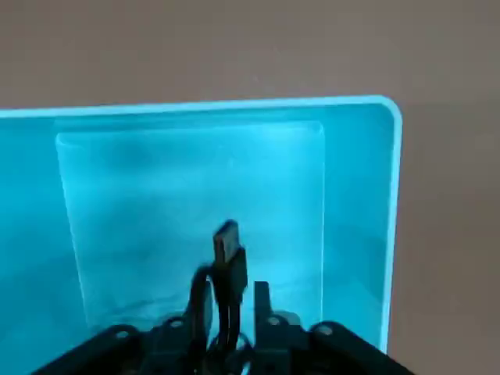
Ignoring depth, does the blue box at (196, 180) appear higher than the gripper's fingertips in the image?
Yes
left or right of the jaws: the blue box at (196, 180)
Left
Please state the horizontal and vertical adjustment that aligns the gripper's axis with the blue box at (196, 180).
3.7 centimeters to the left / 5.0 centimeters up
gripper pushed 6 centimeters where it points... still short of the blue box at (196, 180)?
Yes
